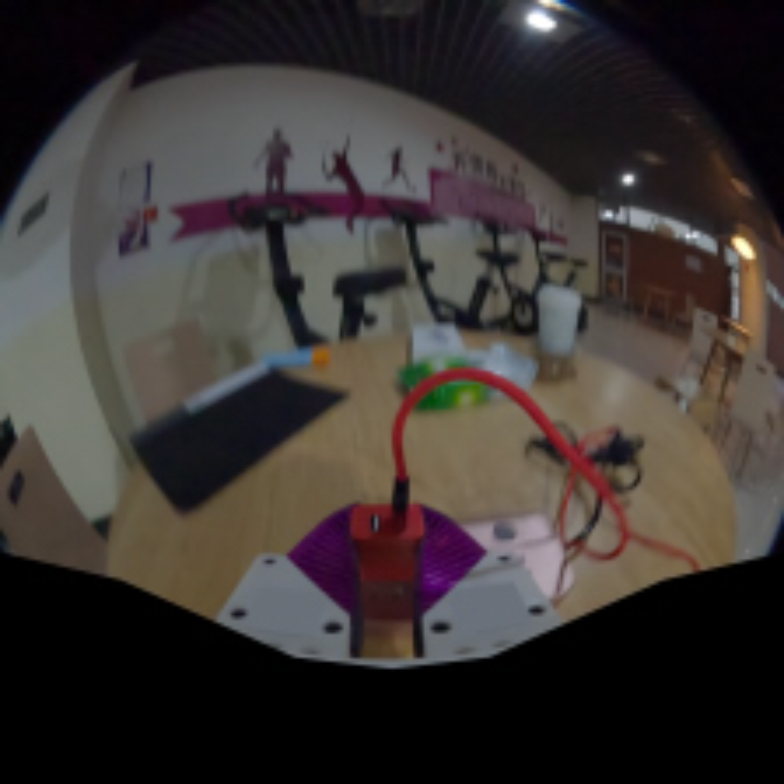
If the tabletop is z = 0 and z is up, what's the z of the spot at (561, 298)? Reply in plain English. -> It's 14.1 cm up.
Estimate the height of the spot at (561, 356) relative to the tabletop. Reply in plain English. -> Its height is 3.3 cm.
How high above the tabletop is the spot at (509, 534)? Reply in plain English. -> It's 3.4 cm up.
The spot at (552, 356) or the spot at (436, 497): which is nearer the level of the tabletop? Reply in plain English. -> The spot at (436, 497) is lower.
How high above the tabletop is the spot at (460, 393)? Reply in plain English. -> It's 1.9 cm up.
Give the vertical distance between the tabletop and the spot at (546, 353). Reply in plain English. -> Its height is 3.6 cm.
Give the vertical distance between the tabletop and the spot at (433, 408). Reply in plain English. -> Its height is 0.0 cm.
